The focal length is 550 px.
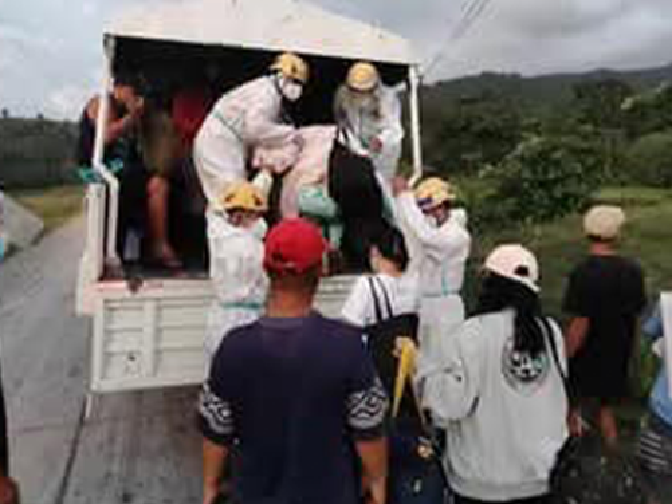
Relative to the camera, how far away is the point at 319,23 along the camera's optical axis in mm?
3679

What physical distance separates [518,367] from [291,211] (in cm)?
207

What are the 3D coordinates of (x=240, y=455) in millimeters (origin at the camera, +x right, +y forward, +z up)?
(-262, 1506, -558)

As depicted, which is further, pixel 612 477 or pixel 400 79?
pixel 400 79

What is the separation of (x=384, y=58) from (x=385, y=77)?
2.00ft

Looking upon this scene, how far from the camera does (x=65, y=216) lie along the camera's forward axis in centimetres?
2315

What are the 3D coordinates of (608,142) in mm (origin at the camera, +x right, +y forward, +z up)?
(12849, 25988, 5161)

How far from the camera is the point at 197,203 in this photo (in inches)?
184

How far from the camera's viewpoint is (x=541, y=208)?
24.6ft

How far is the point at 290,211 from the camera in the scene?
3.50 metres

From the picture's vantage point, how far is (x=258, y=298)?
2714 millimetres

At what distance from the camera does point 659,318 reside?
2219mm

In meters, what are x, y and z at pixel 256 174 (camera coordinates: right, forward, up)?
(-0.51, 3.51, 0.49)

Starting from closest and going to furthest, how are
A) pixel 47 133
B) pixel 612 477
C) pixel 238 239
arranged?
pixel 612 477, pixel 238 239, pixel 47 133

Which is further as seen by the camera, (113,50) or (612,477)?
(113,50)

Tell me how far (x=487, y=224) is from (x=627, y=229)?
3.17 meters

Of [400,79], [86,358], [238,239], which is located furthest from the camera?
[86,358]

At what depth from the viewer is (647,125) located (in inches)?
1029

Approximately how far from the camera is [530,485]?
1.77 meters

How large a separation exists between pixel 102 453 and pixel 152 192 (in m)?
1.80

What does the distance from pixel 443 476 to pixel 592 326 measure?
143 centimetres

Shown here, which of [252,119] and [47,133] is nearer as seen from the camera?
[252,119]

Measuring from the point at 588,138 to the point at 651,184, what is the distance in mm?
15399
